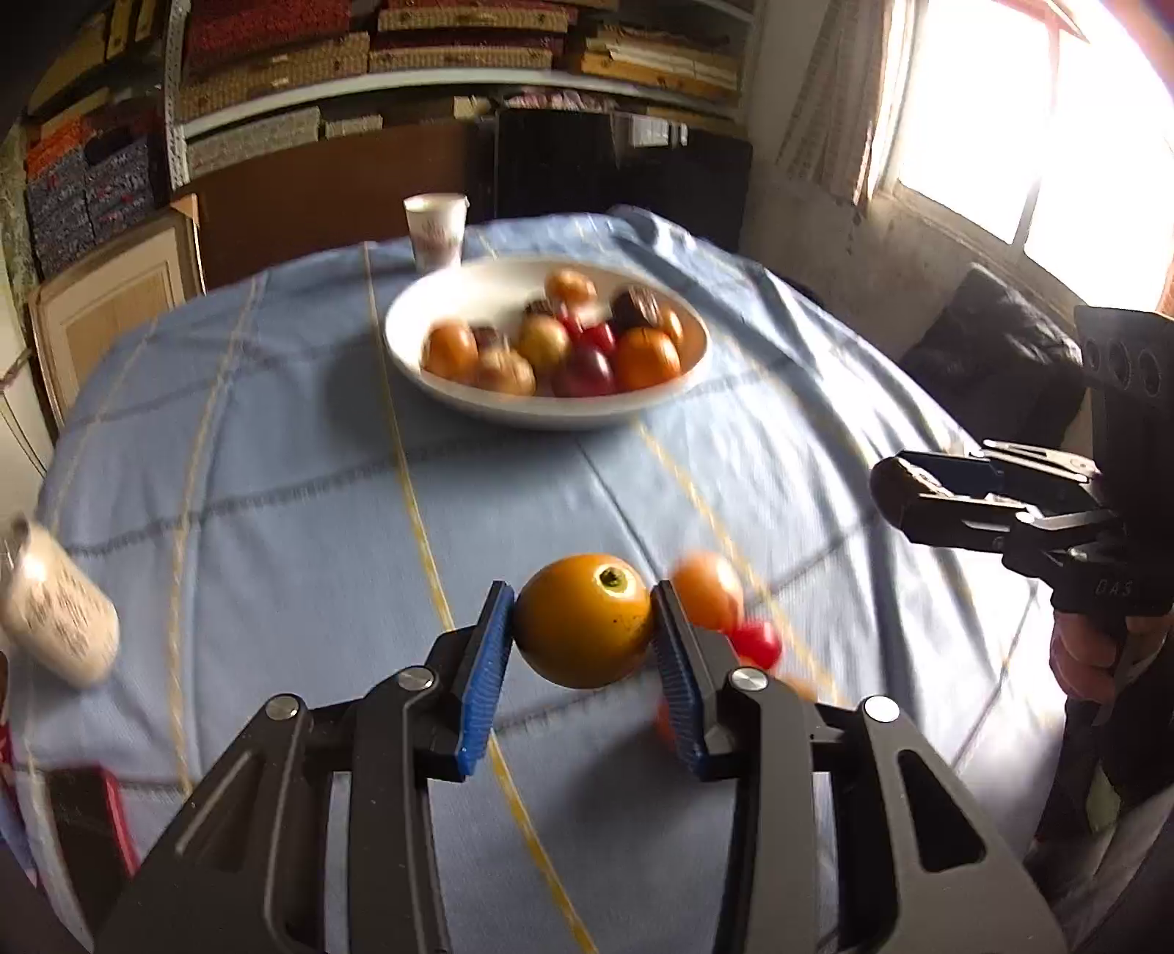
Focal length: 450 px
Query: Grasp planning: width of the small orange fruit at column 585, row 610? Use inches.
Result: 1.4 in.
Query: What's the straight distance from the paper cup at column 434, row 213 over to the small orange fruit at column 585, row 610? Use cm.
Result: 46.8 cm.
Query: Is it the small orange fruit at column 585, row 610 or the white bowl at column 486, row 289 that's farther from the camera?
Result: The white bowl.
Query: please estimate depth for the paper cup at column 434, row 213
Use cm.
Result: 40.5 cm.
